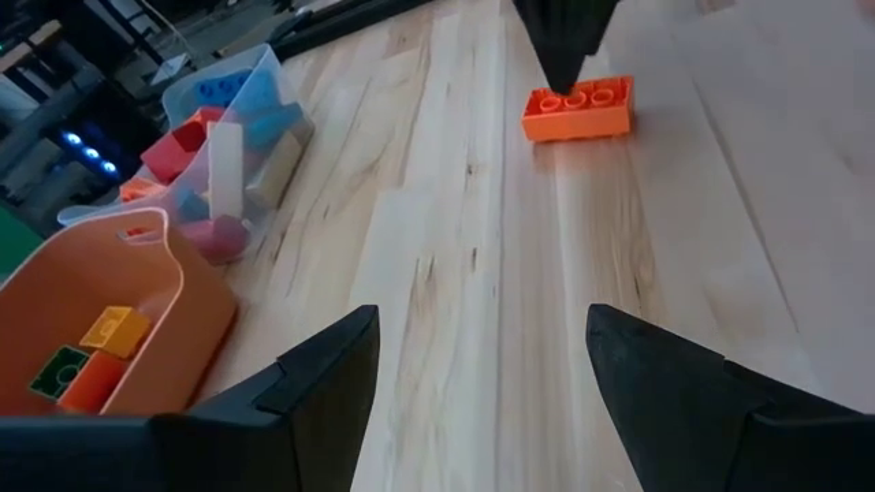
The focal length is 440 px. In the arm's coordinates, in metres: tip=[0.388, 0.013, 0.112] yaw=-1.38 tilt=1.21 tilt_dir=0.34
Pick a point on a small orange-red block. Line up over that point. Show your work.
Small orange-red block: pixel (591, 114)
Where the gripper would land: (566, 472)
Gap right in the picture ~ 0.063 m
Gap up in the picture ~ 0.181 m
Picture right, in the arm's axes = (cos(yaw), sin(yaw)) = (cos(-1.38), sin(-1.38)) = (0.190, -0.982)
Picture up, in the arm's axes = (-sin(yaw), cos(yaw)) = (0.982, 0.190)
Move = gap right * picture right + gap up * picture up = 0.063 * (0.190, -0.982) + 0.181 * (0.982, 0.190) = (0.190, -0.027) m
Target = tip + move = (0.388, 0.013) + (0.190, -0.027) = (0.578, -0.014) m
Distance to move = sqrt(0.190**2 + (-0.027)**2) = 0.192 m
Lined up to begin with (within 0.02 m)? 0.192 >= 0.02, so no
